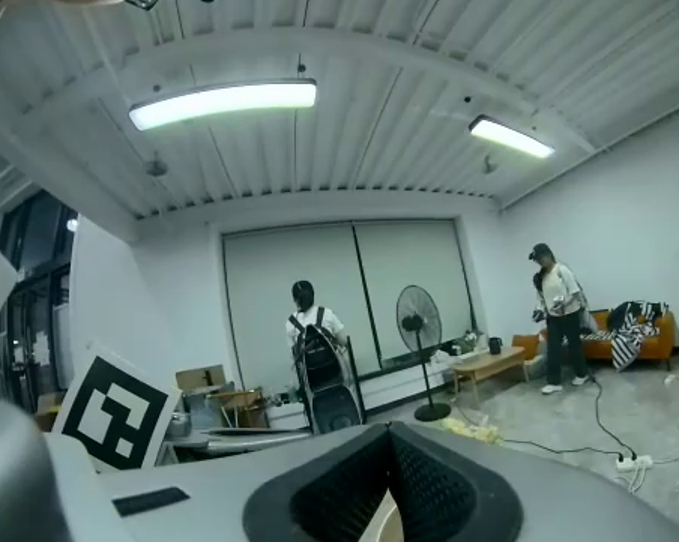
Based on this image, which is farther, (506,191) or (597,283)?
(506,191)

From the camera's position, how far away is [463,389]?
2.33m

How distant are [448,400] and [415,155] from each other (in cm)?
290.2

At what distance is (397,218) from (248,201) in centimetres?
199.5

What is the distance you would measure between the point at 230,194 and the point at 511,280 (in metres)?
4.26

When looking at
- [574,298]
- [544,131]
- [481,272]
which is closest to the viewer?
[574,298]

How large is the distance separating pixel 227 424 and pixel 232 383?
2.099 ft

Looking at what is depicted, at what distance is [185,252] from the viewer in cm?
263.7

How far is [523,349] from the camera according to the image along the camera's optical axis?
191.4cm

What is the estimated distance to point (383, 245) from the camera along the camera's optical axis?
3.17 metres

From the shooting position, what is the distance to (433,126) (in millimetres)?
1998

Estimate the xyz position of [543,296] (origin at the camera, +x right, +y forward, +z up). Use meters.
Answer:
(1.995, 1.680, -0.179)

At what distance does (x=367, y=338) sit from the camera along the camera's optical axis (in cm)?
277.4

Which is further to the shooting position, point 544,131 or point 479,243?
point 479,243

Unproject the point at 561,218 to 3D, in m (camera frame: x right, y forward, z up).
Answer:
(3.093, 2.333, 0.929)

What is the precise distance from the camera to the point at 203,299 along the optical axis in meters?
2.53

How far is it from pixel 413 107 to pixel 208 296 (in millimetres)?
2835

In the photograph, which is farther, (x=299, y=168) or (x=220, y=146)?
(x=299, y=168)

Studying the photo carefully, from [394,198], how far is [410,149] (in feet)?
2.82

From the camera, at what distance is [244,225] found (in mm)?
2800

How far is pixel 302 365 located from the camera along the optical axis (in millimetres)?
1418

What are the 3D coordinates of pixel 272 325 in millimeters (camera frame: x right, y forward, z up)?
(-818, 2697, -628)

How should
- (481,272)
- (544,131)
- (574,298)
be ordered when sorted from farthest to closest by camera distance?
(481,272) → (544,131) → (574,298)
